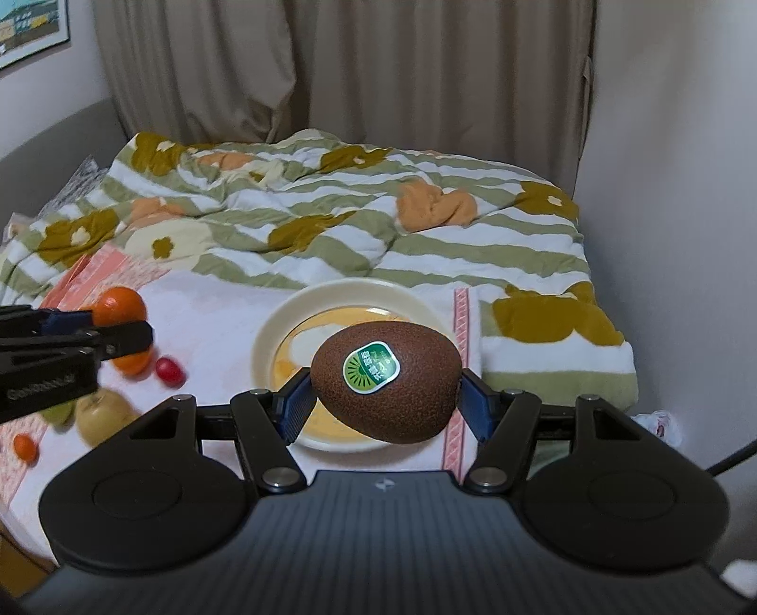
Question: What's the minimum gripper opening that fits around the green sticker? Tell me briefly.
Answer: Approximately 0.7 in.

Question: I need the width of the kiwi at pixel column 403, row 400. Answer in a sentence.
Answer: I'd put it at 2.1 in.

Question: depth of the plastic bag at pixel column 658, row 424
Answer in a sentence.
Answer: It's about 19.8 in away.

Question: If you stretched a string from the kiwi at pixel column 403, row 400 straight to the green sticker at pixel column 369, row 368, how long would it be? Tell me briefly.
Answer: Just about 0.6 in.

